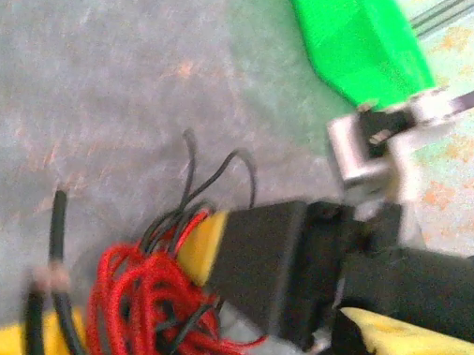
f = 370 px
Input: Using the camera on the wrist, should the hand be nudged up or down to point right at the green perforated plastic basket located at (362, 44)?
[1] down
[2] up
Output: [2]
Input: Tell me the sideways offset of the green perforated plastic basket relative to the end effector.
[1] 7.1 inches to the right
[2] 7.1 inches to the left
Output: [1]
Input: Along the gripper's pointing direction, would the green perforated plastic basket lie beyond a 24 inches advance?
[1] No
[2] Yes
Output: [1]
